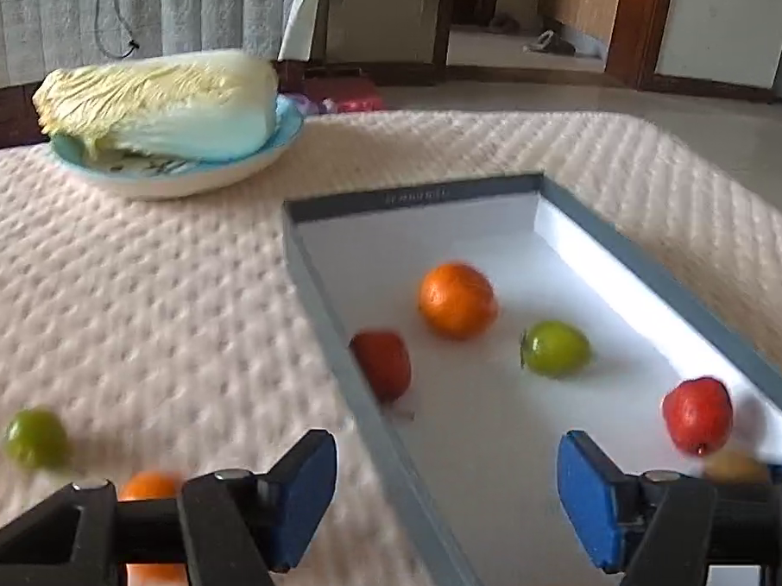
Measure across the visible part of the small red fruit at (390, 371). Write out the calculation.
True size: about 3.2 cm
Opposite edges: (369, 330), (403, 395)
Size in the image = sqrt((403 - 369)^2 + (395 - 330)^2) = 73 px
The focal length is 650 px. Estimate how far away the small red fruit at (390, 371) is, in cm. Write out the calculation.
Distance = focal length * true size / size in the image = 650 * 3.2 / 73 = 28.5 cm
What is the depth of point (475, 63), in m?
2.66
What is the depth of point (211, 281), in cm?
34.7
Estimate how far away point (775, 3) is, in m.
2.60
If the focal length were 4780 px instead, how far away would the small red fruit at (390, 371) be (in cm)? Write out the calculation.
Distance = focal length * true size / size in the image = 4780 * 3.2 / 73 = 209.5 cm
